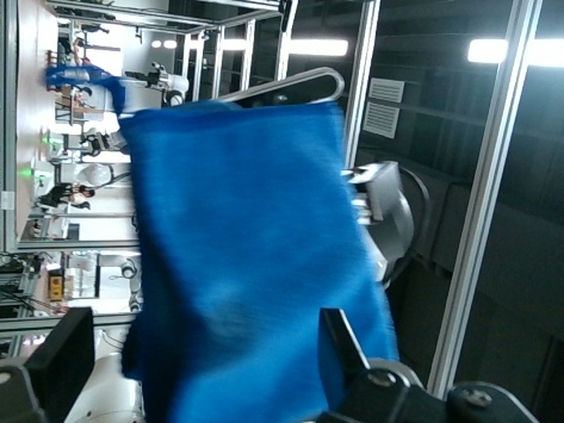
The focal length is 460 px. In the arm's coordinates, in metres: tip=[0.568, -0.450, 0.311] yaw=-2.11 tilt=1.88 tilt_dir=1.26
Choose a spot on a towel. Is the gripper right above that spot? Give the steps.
Towel: at (243, 257)
Going straight down, the gripper lands at: (206, 341)
Error right in the image ≈ -0.018 m (measured parallel to the ground, though from here the point appears right of the landing spot)
Error up in the image ≈ -0.027 m (measured parallel to the ground, though from here the point appears above the landing spot)
Image right, in the arm's axes = (cos(yaw), sin(yaw)) = (cos(-2.11), sin(-2.11)) = (-0.513, -0.858)
Image up, in the arm's axes = (-sin(yaw), cos(yaw)) = (0.858, -0.513)
Move = error right × image right + error up × image up = -0.018 × (-0.513, -0.858) + (-0.027) × (0.858, -0.513) = (-0.014, 0.029) m
Goal = tip + move = (0.568, -0.450) + (-0.014, 0.029) = (0.554, -0.421) m
Distance to move = √((-0.014)² + 0.029²) = 0.032 m
Lined up (within 0.02 m)? 0.032 ≥ 0.02, so no
